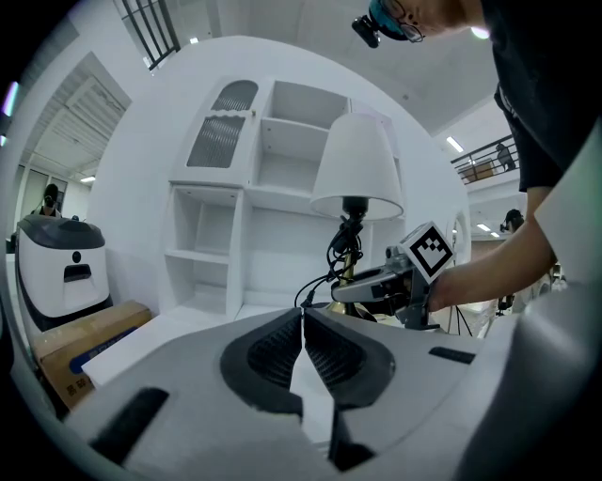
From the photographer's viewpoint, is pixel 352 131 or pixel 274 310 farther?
pixel 274 310

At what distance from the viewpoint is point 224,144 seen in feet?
1.39

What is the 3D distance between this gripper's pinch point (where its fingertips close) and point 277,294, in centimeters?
61.6

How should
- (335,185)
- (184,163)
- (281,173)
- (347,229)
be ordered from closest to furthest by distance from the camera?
1. (335,185)
2. (347,229)
3. (184,163)
4. (281,173)

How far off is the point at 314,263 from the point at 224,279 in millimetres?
463

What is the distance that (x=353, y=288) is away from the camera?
0.20m

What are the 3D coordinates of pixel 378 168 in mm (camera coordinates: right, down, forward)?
(110, -102, 178)

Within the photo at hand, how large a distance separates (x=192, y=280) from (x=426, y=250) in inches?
33.13

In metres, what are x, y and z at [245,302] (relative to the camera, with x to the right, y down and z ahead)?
(-0.274, 0.313, 0.631)

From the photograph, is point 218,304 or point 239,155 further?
point 218,304

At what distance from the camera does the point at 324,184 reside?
20.3 centimetres

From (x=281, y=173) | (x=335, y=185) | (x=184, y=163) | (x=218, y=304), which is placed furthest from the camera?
(x=281, y=173)

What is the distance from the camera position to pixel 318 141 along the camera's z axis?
0.58m

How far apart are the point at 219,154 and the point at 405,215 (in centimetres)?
82.3

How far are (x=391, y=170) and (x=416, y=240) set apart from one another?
0.11m

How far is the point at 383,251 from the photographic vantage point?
27.45 inches

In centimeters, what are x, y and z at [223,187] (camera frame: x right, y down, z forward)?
(-26.3, -17.3, 42.4)

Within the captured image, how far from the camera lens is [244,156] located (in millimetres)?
429

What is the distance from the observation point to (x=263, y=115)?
0.49 metres

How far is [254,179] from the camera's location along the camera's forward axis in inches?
22.93

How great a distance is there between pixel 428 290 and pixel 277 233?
63.6 centimetres

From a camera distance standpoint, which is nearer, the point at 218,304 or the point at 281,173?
the point at 218,304

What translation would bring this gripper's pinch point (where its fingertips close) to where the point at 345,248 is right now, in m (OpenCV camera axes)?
(0.063, -0.038, 0.117)

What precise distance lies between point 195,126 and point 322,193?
0.63 metres

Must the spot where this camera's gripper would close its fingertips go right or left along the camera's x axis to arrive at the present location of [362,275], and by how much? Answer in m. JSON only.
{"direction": "right", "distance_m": 0.098}

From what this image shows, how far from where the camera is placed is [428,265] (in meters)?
0.15

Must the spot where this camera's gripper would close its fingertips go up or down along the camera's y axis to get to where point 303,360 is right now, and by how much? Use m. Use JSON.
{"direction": "down", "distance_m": 0.285}
